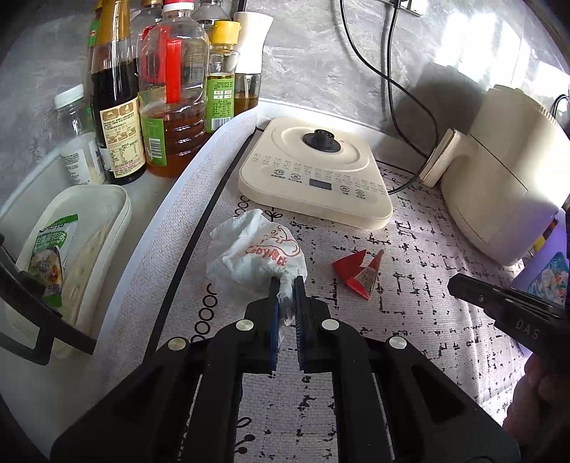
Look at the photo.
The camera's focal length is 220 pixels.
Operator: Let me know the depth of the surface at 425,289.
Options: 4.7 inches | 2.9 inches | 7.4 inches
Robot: 7.4 inches
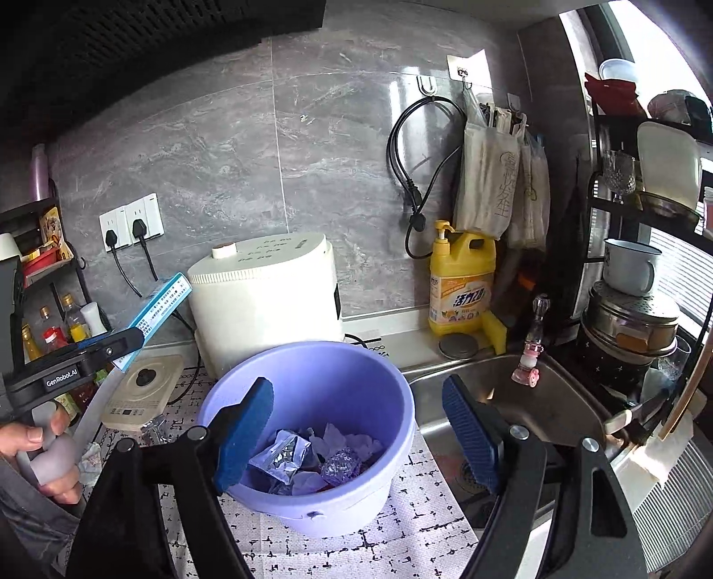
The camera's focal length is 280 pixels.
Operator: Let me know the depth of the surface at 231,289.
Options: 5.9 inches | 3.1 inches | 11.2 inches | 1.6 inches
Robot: 11.2 inches
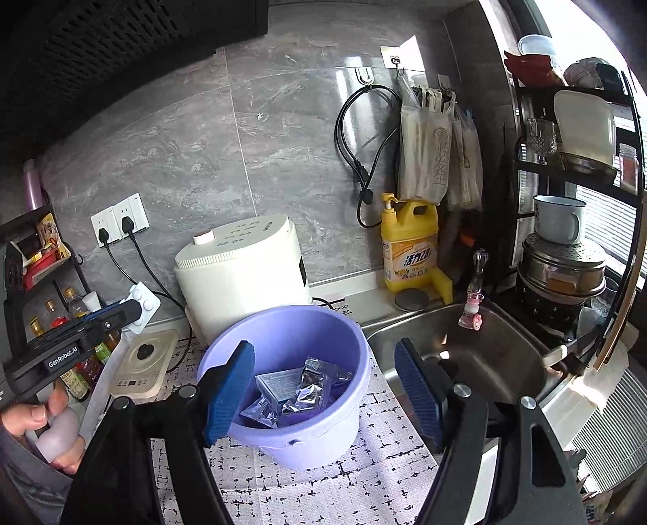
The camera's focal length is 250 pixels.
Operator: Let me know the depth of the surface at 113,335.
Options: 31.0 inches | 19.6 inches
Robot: 19.6 inches
